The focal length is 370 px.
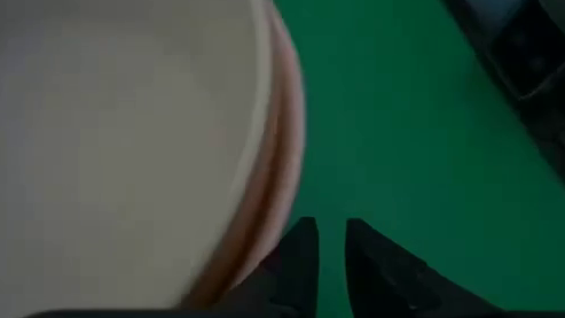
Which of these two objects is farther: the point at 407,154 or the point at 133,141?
the point at 407,154

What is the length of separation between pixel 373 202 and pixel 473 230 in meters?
0.053

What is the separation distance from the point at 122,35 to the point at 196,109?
0.047 m

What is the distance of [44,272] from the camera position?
128mm

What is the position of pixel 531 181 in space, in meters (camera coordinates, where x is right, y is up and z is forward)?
(0.137, -0.013, 0.196)

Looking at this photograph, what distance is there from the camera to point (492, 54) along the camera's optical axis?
0.735 feet

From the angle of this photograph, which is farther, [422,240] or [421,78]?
[421,78]

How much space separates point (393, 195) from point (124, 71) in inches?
5.43

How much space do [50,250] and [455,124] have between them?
0.678 feet

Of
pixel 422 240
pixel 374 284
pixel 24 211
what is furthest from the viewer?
pixel 422 240

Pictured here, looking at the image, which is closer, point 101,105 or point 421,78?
point 101,105

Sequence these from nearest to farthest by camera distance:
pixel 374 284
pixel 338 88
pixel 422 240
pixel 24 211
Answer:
pixel 374 284 < pixel 24 211 < pixel 422 240 < pixel 338 88

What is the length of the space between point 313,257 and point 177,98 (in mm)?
84

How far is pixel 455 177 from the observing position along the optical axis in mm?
197

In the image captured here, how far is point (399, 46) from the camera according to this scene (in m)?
0.243

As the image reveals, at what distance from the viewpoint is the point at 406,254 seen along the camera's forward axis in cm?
7.9

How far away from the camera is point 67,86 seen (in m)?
0.149

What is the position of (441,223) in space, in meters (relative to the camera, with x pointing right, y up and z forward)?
(0.082, -0.033, 0.185)

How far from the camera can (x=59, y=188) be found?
0.446 ft

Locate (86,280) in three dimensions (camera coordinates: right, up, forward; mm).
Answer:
(-65, -41, 125)

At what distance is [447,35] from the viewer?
0.249 m

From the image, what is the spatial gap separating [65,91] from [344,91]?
144mm

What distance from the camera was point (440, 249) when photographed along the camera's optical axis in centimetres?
17.8
